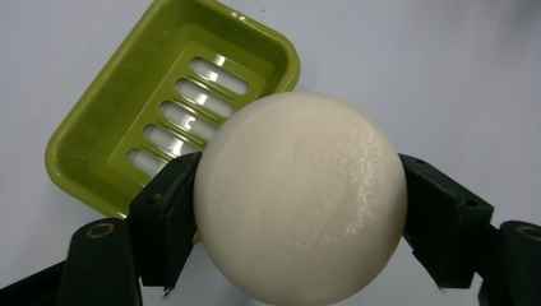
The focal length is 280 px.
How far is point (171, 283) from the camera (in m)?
0.070
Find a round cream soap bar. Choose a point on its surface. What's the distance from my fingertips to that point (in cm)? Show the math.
Where the fingertips would meet: pixel (294, 171), depth ≈ 11.4 cm
Round cream soap bar: pixel (299, 189), depth ≈ 7.5 cm
Ahead = object depth - fingertip depth = 7.5 - 11.4 = -3.9 cm
Right of the fingertips ≈ -0.2 cm
Down from the fingertips ≈ 0.2 cm
Total distance = √(ahead² + right² + down²) = √((-3.9)² + (-0.2)² + 0.2²) = 3.9 cm
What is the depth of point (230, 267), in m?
0.074
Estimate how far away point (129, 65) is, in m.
0.157
